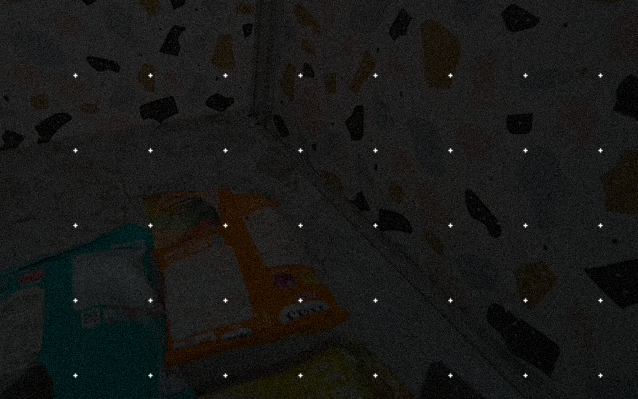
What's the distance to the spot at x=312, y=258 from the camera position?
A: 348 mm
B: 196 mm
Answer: A
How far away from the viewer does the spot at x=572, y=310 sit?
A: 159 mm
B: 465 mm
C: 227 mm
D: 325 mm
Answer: D
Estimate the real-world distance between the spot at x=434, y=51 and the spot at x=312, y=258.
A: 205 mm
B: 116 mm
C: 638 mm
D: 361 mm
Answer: A
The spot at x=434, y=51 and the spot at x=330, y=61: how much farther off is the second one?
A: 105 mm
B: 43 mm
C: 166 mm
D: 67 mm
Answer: A
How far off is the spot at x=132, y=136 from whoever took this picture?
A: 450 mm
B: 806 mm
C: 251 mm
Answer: A
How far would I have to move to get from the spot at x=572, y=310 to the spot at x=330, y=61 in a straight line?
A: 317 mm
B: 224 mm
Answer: A
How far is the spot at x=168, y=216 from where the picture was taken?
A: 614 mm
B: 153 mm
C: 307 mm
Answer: C
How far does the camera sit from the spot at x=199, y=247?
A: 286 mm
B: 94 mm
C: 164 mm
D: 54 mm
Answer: A
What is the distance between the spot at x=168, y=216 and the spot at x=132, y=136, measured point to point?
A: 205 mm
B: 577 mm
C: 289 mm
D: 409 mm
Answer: A
